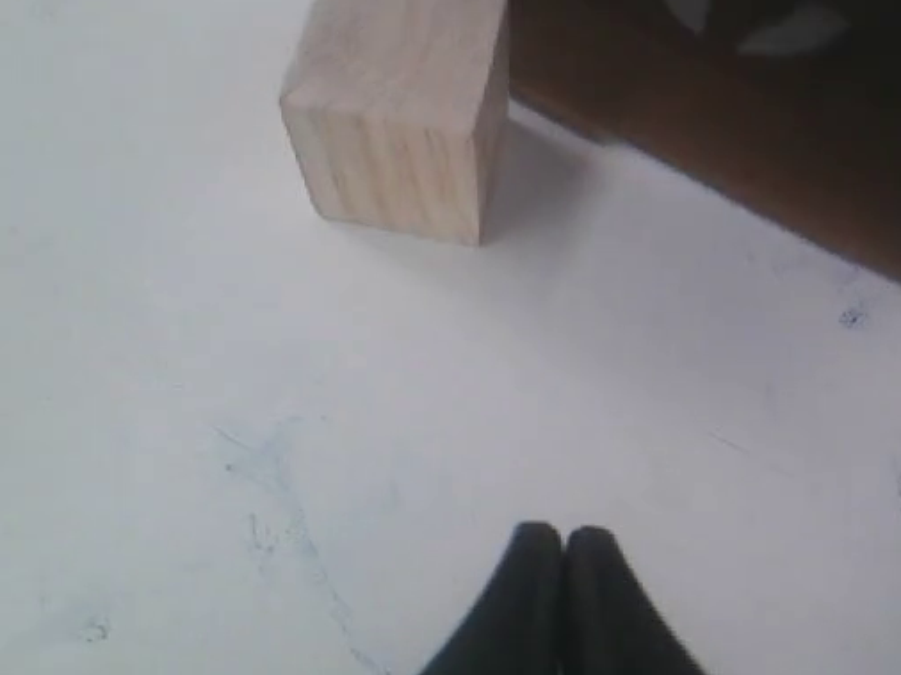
**To have my jaws aim straight at the cube, which way in my camera view: up or down? Format: JSON**
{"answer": "up"}

**Give me the side offset to the cube, measured from the fingertips. Report lengths in millimeters. Format: JSON Use signs: + is left.**
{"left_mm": 49}

**Depth to the cube, please. Report lengths in millimeters. Format: JSON**
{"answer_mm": 266}

